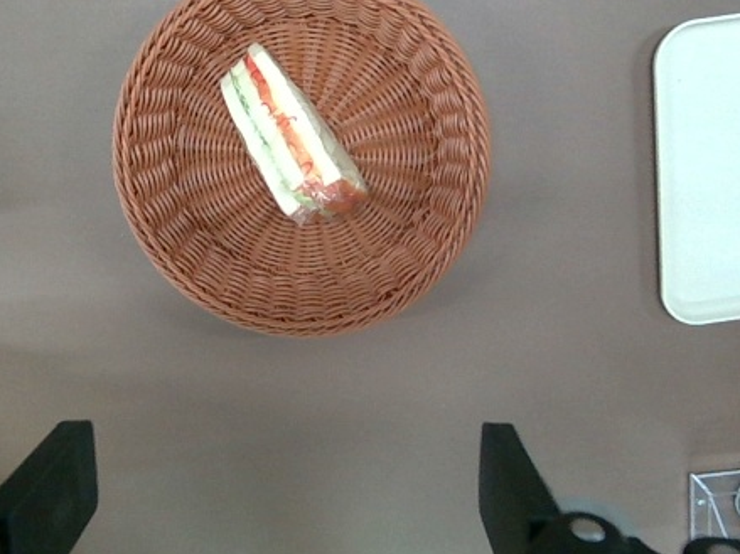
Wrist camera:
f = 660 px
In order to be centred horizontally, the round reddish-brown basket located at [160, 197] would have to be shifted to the right.
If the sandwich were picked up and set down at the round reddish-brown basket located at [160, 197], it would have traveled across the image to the left.
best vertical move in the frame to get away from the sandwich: down
